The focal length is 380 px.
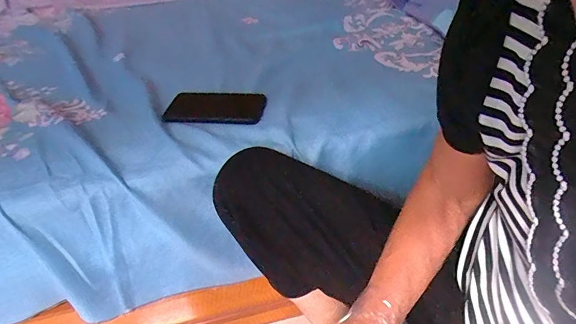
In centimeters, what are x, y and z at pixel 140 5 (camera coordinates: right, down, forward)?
(-40.1, -42.7, 102.8)

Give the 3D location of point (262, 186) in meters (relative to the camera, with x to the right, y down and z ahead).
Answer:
(-0.034, 0.033, 0.495)

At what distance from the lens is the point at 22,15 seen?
96.5 cm

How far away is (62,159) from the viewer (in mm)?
514

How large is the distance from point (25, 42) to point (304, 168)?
2.499ft

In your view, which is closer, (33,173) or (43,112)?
(33,173)

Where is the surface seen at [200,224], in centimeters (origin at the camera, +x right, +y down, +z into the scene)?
(-12.4, 8.9, 53.6)

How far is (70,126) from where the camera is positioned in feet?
1.832

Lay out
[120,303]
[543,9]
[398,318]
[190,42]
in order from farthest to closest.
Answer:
[190,42]
[120,303]
[398,318]
[543,9]

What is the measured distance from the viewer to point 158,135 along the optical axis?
0.548 metres

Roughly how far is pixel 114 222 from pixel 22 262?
130mm

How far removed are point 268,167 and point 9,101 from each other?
1.526 feet

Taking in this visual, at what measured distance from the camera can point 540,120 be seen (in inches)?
9.00

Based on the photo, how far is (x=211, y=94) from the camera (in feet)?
2.000

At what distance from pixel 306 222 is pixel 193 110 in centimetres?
24.9

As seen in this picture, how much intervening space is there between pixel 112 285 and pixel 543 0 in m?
0.579

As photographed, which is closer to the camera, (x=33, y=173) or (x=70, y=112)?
(x=33, y=173)

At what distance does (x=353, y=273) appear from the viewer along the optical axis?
0.498m

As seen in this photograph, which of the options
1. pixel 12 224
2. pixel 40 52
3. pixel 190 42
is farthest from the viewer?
pixel 190 42

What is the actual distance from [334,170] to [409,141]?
120 millimetres

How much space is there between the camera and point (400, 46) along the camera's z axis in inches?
28.34

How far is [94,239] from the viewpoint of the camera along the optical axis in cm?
51.3
